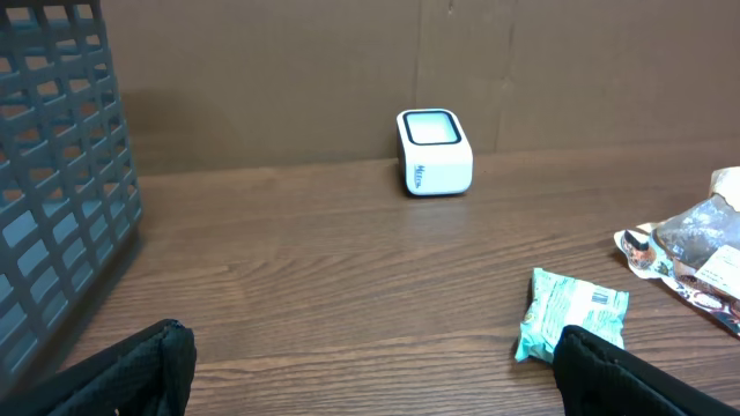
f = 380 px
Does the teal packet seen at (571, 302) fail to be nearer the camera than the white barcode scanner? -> No
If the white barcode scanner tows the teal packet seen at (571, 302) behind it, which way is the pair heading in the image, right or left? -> Left
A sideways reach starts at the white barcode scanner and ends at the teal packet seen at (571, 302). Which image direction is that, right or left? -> Right
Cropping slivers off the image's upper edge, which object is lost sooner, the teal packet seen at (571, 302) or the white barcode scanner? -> The white barcode scanner
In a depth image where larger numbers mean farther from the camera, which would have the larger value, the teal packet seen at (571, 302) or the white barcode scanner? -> The white barcode scanner
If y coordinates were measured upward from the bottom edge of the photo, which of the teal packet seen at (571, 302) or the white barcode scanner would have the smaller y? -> The teal packet
